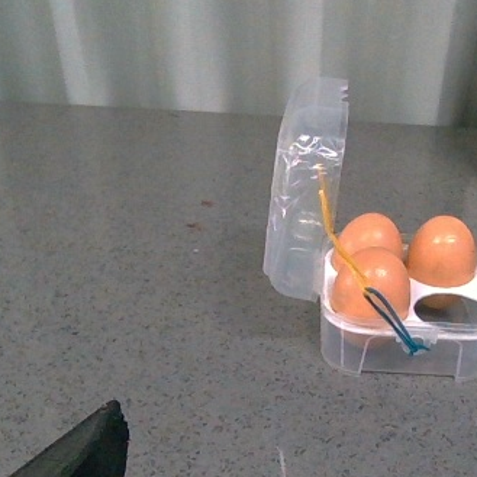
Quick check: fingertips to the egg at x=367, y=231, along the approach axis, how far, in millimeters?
235 millimeters
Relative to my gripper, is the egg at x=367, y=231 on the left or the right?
right
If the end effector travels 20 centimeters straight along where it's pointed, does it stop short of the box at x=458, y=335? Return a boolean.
false
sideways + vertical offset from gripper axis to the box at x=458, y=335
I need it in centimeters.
6.8 centimeters to the right, then 9.6 centimeters down
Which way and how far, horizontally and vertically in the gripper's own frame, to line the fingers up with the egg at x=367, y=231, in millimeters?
25 millimeters to the right, then 64 millimeters down
